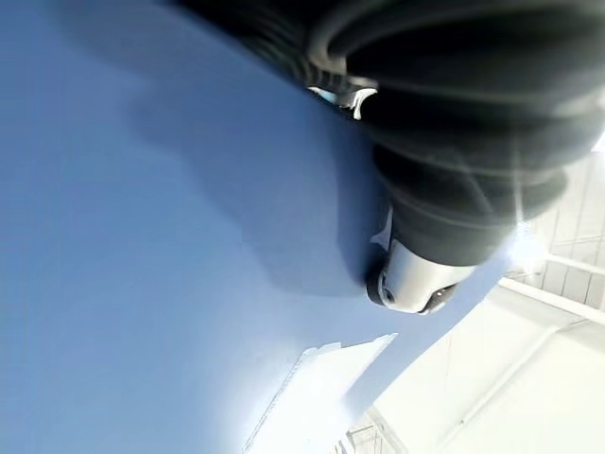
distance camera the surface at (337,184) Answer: 3.3 inches.
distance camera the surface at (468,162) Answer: 2.4 inches.
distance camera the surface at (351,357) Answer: 6.3 inches.
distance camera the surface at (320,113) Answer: 2.7 inches.
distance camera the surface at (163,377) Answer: 3.7 inches.
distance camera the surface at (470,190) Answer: 2.6 inches.
